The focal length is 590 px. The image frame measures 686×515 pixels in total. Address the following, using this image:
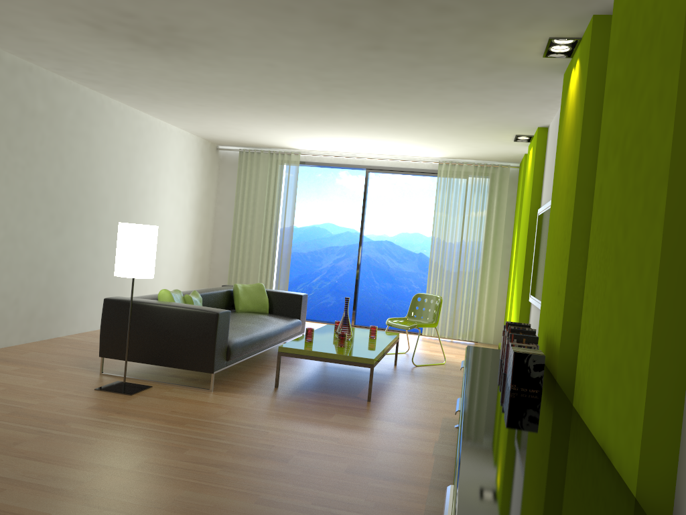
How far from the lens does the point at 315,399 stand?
184 inches

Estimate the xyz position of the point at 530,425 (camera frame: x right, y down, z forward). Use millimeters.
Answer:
(747, 670, 2370)

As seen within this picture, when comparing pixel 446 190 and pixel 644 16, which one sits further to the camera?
pixel 446 190

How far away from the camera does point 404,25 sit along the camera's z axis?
372 cm

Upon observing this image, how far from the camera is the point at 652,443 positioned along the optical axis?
67.2 inches

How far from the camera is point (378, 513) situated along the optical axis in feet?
9.05

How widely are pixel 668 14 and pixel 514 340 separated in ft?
6.54

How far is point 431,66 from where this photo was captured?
176 inches

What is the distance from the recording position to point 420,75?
15.6 ft

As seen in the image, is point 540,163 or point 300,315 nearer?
point 540,163

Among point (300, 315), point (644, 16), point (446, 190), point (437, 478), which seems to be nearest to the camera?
point (644, 16)

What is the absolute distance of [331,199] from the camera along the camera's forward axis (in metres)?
15.3

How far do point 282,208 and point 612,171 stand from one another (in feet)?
23.3

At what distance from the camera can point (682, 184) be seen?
5.55ft

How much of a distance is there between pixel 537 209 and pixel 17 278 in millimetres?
5143

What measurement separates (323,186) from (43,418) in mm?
11987

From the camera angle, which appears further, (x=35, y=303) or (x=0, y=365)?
(x=35, y=303)

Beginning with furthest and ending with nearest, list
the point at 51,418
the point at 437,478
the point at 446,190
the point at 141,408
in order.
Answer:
the point at 446,190, the point at 141,408, the point at 51,418, the point at 437,478

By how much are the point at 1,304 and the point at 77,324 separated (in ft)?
3.73

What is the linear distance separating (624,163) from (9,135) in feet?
16.8

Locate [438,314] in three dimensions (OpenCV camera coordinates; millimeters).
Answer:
(1079, 640, 6716)

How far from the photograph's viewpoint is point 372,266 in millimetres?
15260

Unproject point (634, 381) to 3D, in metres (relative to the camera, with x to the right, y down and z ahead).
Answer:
(0.90, 0.38, 1.84)
